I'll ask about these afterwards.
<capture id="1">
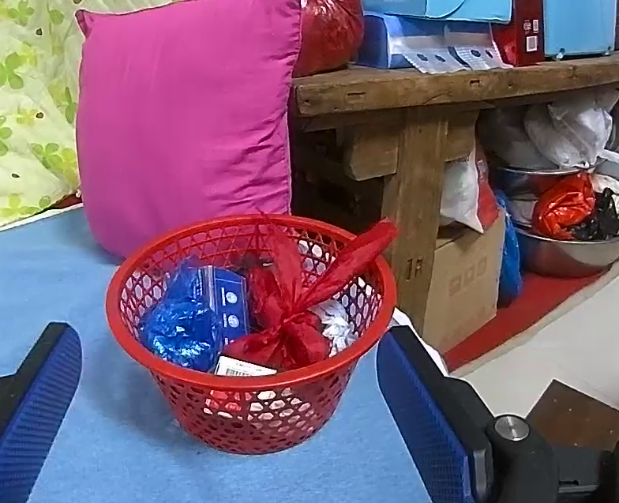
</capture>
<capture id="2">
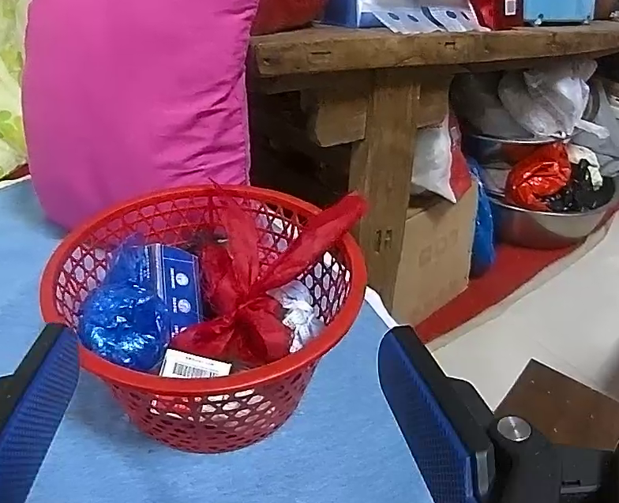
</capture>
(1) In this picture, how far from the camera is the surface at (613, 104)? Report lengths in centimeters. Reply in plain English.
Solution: Its depth is about 140.9 cm.
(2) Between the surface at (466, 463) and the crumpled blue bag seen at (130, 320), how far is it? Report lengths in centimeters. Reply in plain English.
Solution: They're about 27.7 cm apart.
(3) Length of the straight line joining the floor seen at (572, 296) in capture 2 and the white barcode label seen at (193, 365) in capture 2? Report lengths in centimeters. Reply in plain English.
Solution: Roughly 114.7 cm.
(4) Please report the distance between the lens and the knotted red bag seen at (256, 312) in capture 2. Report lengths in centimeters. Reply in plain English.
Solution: It's roughly 35.3 cm from the lens.
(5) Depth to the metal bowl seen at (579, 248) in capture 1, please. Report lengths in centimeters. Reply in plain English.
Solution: 124.2 cm from the camera.
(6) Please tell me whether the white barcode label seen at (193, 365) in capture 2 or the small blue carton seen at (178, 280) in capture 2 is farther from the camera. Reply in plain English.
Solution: The small blue carton is the more distant one.
